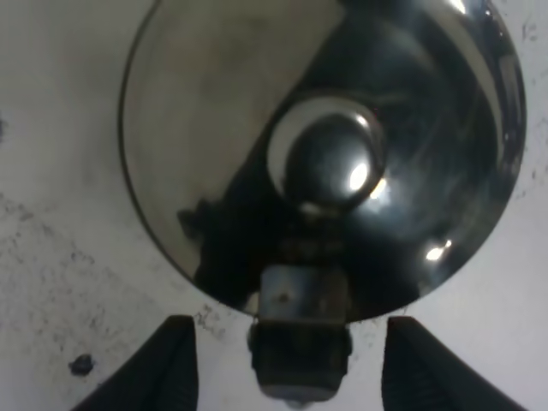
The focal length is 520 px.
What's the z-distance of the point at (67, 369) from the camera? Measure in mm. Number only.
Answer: 184
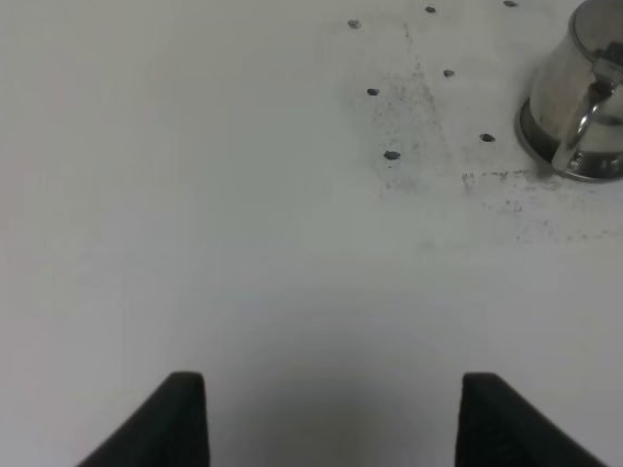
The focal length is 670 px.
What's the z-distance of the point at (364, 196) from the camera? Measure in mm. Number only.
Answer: 369
